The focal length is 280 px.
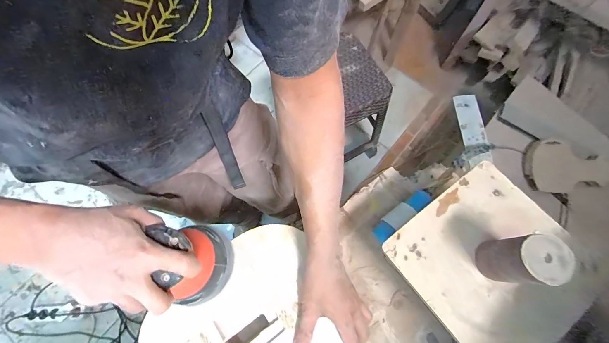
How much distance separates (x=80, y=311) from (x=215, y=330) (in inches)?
40.69

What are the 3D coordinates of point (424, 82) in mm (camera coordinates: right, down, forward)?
(707, -522, 1644)

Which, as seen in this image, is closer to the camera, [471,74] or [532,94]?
[532,94]

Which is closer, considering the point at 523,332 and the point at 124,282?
the point at 124,282

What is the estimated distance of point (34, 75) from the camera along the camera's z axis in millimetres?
185

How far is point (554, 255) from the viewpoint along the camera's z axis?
267 millimetres

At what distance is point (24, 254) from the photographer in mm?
253

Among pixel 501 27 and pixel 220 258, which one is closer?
pixel 220 258

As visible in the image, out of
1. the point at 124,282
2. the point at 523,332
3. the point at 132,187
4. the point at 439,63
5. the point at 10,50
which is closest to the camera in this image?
the point at 10,50

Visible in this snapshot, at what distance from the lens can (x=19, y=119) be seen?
0.703ft

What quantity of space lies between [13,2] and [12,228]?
0.658 feet

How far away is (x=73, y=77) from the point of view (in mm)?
200

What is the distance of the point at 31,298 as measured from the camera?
3.719ft

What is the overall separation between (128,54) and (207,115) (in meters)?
0.198

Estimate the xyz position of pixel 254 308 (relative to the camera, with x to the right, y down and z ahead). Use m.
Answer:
(-0.076, 0.209, 0.426)

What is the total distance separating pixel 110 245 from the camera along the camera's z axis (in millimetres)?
278

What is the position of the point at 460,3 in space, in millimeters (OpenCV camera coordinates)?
(735, -794, 1320)

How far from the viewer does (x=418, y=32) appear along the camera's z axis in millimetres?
1625

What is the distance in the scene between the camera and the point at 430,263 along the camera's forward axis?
0.352 meters

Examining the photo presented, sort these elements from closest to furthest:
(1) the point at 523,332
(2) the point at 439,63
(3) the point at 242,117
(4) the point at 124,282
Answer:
(4) the point at 124,282, (1) the point at 523,332, (3) the point at 242,117, (2) the point at 439,63

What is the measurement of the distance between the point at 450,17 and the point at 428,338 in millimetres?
1508

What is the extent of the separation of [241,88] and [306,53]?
0.243 metres

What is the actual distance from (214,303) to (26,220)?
258 millimetres
